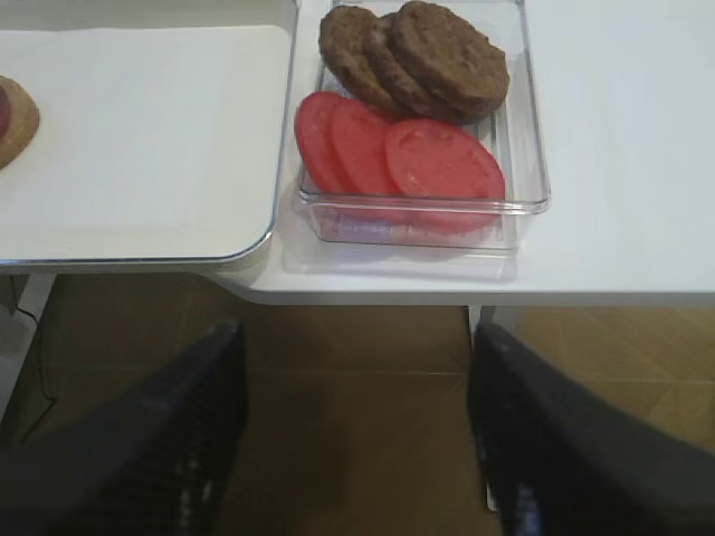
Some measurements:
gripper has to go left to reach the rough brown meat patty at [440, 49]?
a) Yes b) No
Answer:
b
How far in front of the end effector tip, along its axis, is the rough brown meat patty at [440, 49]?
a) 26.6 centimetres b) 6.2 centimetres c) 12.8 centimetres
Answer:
a
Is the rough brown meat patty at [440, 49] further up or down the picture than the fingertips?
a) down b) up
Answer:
b
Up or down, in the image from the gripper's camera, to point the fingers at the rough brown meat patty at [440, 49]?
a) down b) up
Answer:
b
